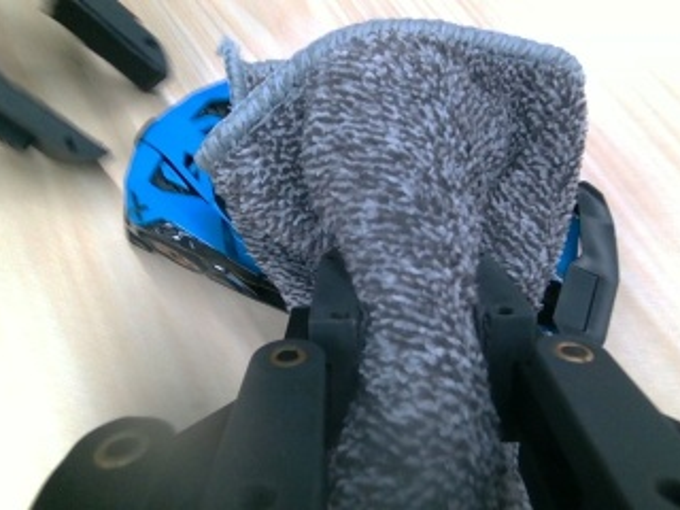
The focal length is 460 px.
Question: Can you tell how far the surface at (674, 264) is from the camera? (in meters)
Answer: 0.161 m

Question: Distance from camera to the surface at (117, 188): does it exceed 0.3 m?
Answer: no

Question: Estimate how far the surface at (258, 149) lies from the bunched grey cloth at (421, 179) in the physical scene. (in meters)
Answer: 0.035 m

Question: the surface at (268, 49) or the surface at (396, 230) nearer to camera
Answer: the surface at (396, 230)

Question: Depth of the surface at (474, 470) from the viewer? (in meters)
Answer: 0.067 m

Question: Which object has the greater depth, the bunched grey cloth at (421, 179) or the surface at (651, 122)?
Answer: the surface at (651, 122)

